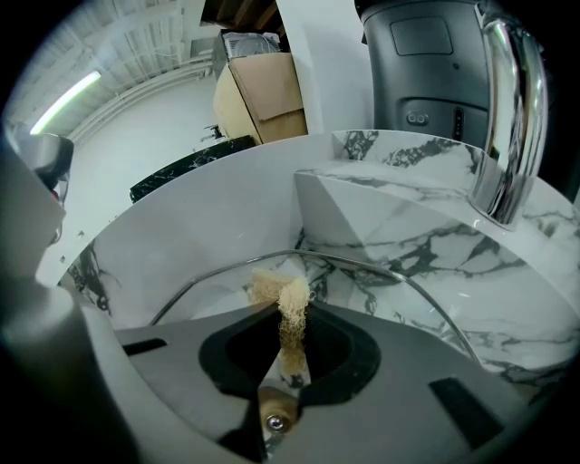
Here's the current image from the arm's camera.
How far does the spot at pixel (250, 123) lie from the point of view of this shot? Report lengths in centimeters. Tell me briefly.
41.8 cm from the camera.
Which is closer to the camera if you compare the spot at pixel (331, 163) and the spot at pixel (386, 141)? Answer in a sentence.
Pretty sure it's the spot at pixel (386, 141).
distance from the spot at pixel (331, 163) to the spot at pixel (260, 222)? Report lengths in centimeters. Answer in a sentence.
That's roughly 12.0 cm.
